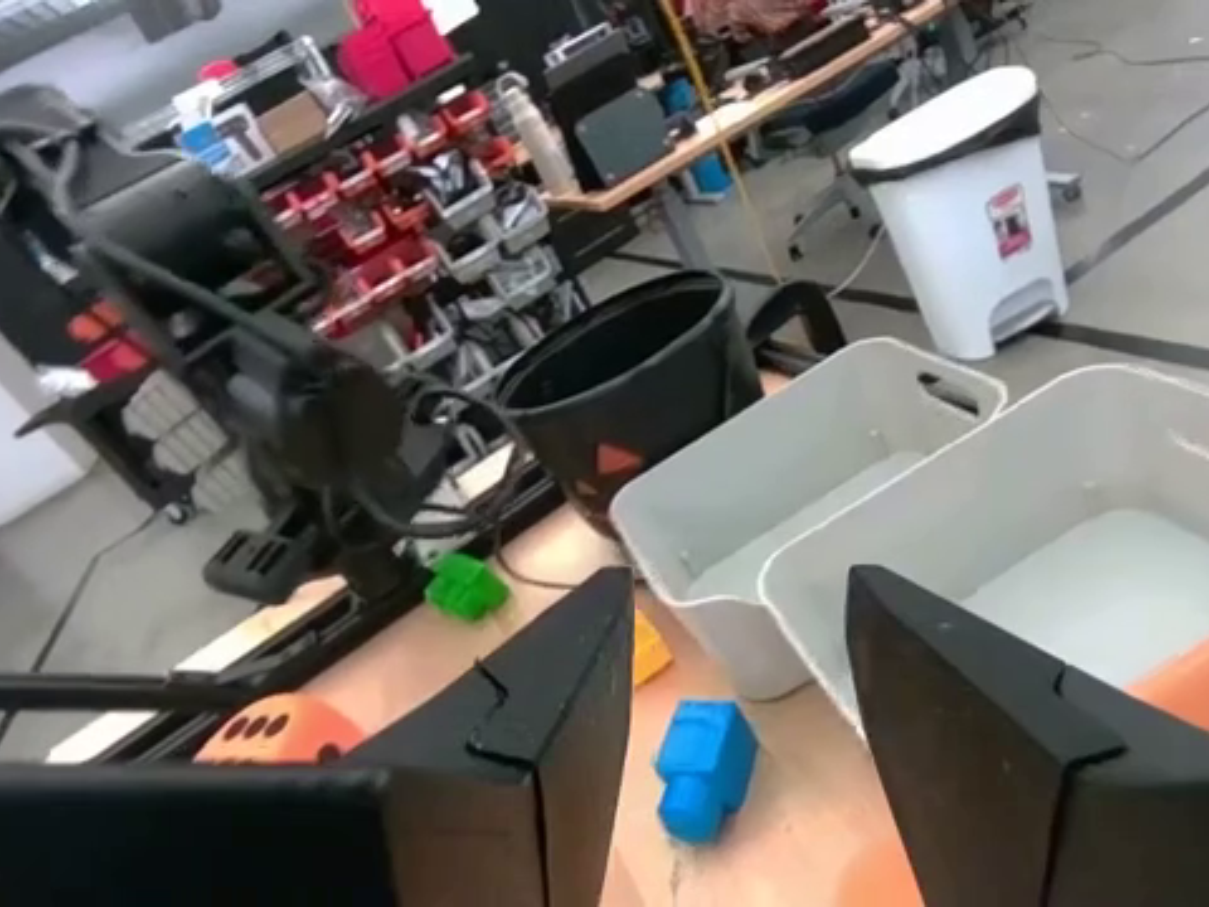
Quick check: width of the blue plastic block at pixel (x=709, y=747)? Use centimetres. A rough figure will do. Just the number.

4

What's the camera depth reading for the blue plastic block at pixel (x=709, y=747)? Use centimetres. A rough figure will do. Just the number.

36

